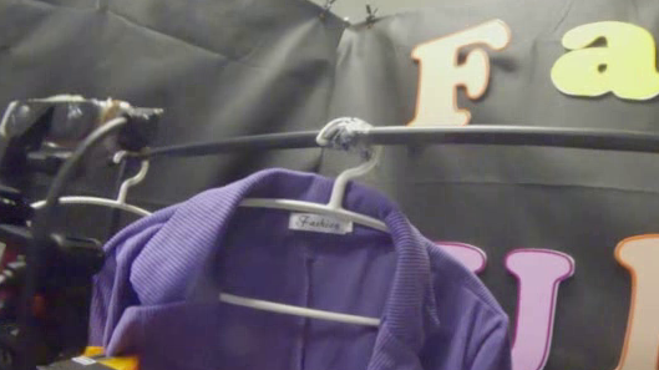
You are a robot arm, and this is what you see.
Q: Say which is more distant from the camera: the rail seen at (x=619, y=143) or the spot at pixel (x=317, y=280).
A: The spot at pixel (x=317, y=280).
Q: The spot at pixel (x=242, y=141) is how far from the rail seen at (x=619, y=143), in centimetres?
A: 36.2 centimetres.
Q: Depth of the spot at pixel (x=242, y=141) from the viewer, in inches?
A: 16.8 inches.
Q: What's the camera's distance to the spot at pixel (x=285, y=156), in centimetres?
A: 90.7 centimetres.
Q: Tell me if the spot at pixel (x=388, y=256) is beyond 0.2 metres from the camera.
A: Yep.
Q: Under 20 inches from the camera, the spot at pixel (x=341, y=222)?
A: Yep.
